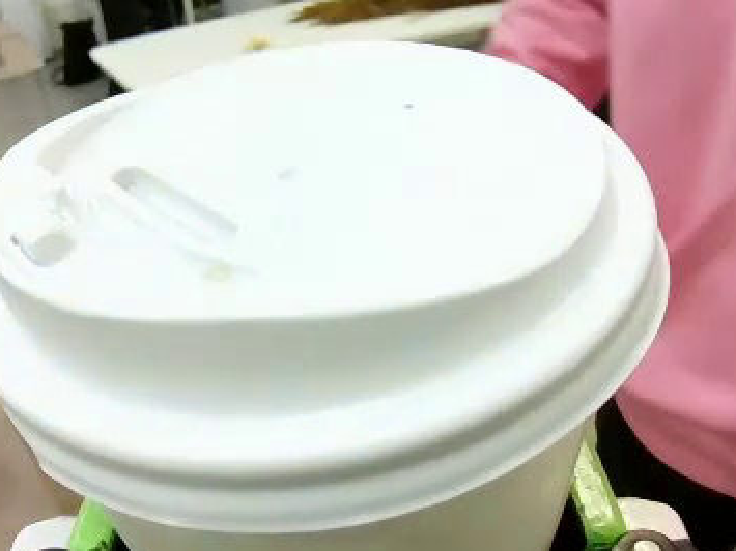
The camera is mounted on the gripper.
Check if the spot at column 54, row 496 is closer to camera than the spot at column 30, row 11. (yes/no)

yes

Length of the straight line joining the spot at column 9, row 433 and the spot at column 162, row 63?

120.8cm

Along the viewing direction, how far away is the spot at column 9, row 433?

63.2cm

